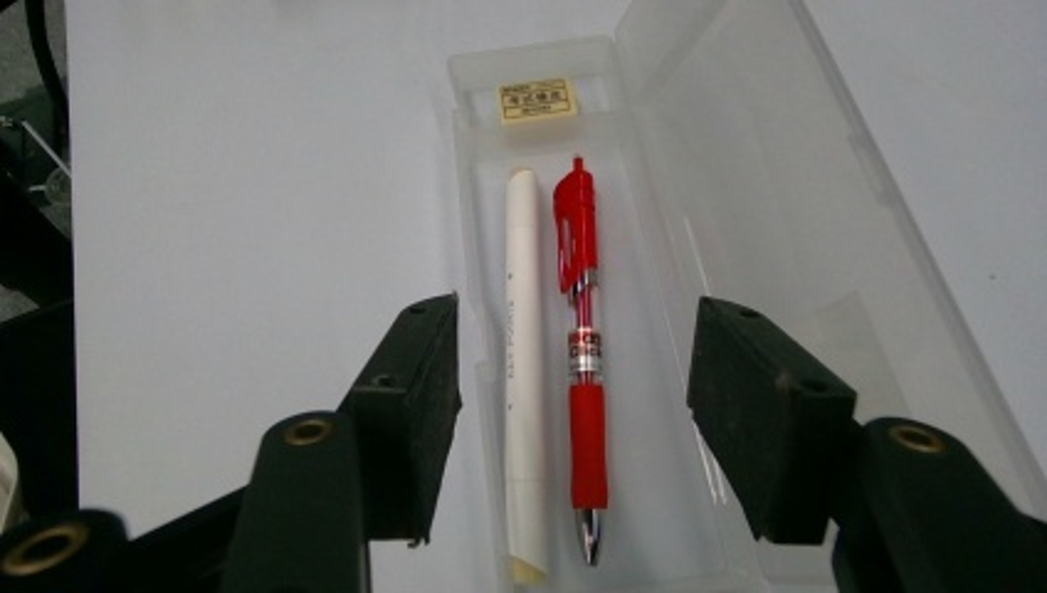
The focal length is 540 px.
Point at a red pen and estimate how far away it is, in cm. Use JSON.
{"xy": [576, 193], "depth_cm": 20.7}
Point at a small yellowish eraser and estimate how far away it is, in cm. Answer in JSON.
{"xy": [539, 100], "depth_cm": 22.5}
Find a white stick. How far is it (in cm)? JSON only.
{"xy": [524, 374], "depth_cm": 18.0}
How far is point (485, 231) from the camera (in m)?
0.217
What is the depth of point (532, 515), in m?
0.164
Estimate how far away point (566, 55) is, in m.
0.253
